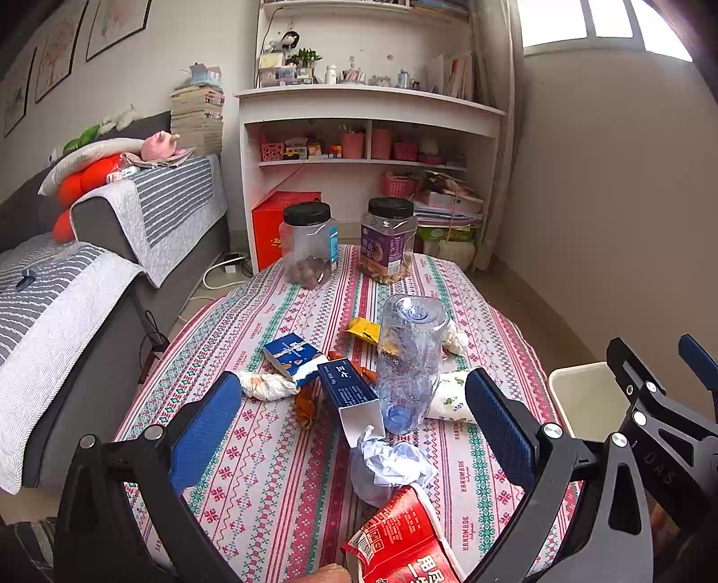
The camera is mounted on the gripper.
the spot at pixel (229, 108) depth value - 988mm
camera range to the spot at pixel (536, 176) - 828mm
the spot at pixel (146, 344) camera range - 610mm
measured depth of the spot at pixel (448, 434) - 292mm
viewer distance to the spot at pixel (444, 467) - 254mm
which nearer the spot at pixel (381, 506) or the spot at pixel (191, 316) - The spot at pixel (381, 506)
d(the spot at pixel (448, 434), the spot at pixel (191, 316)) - 891mm
